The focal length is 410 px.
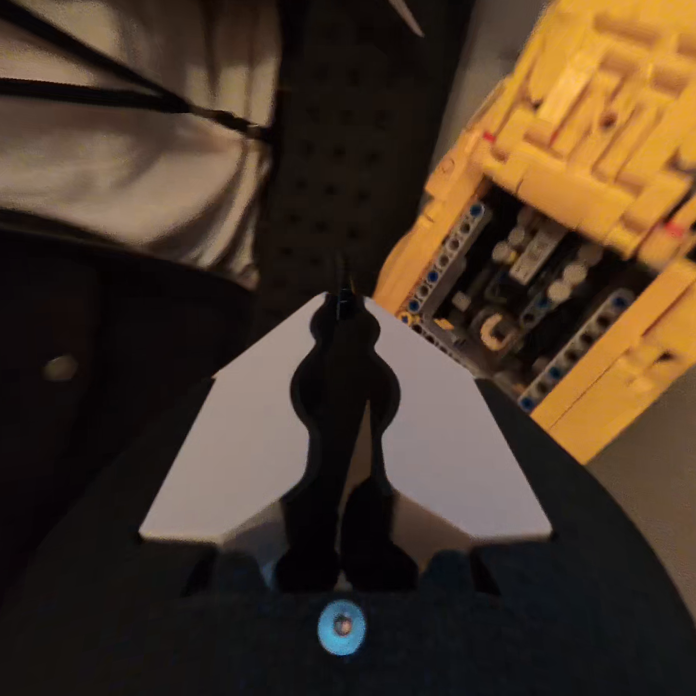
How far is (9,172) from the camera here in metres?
0.212

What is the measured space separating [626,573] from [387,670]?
38mm

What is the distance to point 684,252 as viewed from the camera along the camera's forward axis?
12.3 cm

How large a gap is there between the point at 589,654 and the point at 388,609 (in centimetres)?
2.3

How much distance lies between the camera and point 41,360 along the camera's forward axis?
8.82 inches

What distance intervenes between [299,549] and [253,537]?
25.4 centimetres

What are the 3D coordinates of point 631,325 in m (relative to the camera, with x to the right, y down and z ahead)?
(0.091, -0.007, 0.132)

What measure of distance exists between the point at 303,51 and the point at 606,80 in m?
0.195

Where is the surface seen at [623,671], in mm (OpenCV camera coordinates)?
(31, 36, 46)

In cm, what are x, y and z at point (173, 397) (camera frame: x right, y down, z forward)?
(-12.1, 3.4, 28.6)

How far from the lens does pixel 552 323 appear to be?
0.166 metres

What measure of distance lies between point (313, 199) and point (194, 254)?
111 millimetres

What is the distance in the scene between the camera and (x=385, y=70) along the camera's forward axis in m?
0.219

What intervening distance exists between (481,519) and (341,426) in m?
0.203

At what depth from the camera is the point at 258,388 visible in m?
0.093

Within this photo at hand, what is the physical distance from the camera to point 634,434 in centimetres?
17.3

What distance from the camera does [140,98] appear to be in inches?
9.33

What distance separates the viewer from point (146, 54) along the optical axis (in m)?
0.240
